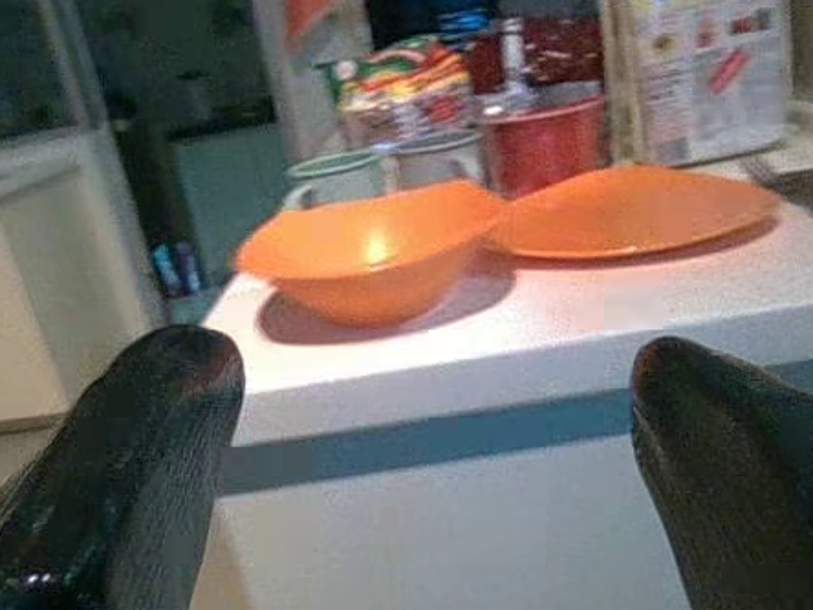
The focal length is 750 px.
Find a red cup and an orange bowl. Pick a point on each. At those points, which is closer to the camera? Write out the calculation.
Red cup: at (546, 145), depth: about 67.8 cm
Orange bowl: at (310, 255), depth: about 54.4 cm
Depths: 54.4 < 67.8
Closer: orange bowl
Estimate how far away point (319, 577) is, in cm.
48.5
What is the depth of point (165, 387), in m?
0.080
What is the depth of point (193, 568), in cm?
8.6
